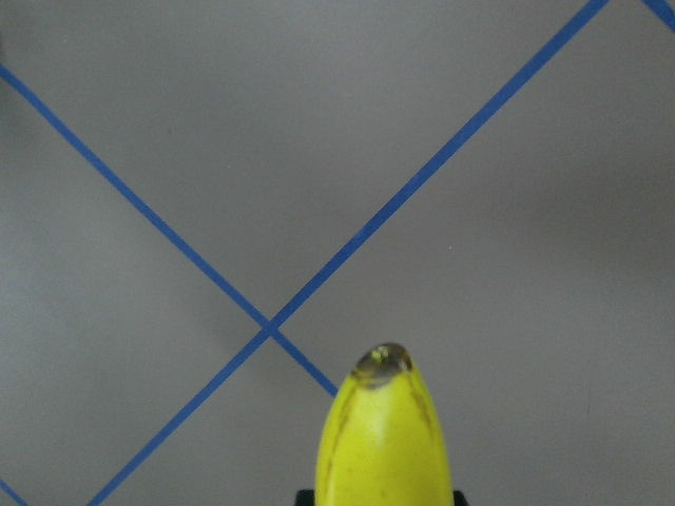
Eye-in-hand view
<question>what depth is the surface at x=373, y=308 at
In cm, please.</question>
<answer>Roughly 42.2 centimetres</answer>
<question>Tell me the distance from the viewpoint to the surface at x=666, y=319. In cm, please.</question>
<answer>Roughly 37.4 centimetres</answer>
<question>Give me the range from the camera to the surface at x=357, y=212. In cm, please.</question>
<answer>Roughly 40.8 centimetres</answer>
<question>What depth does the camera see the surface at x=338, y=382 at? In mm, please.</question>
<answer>Roughly 443 millimetres</answer>
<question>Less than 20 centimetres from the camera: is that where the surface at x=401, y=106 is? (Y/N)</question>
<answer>N</answer>
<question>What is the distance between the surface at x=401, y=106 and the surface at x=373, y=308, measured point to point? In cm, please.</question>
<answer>Roughly 16.9 centimetres</answer>
